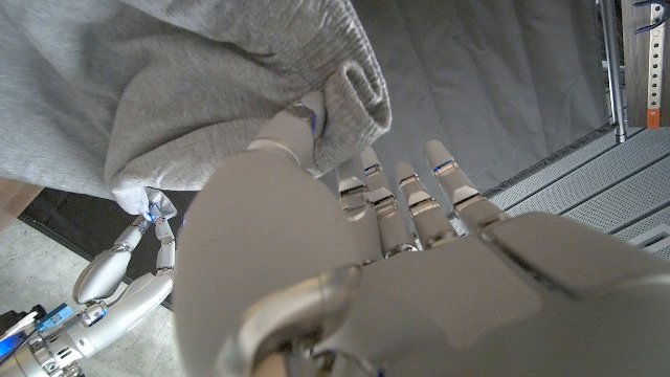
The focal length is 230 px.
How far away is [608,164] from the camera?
0.97 meters

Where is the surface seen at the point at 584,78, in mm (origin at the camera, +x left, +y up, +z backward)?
(-615, 276, -573)

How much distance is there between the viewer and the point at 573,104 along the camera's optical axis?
59.4cm

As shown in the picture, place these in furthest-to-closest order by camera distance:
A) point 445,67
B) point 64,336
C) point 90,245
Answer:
point 90,245, point 445,67, point 64,336

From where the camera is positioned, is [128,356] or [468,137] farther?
[128,356]

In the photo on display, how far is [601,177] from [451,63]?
96.2 centimetres

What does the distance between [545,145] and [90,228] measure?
1.39 m

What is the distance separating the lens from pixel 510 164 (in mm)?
652

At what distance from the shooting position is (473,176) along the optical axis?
2.181ft

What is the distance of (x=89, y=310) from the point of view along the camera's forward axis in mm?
280

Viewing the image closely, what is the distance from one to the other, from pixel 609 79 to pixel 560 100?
0.338 ft

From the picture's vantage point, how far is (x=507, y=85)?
1.935ft

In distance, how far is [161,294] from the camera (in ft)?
1.11

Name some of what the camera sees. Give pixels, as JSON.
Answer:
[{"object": "cloth", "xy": [208, 85]}]

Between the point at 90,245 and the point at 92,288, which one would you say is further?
the point at 90,245

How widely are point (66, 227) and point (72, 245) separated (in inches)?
2.69

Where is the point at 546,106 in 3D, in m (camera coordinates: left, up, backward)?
(-0.545, 0.222, -0.598)

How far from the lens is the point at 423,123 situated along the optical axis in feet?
2.10
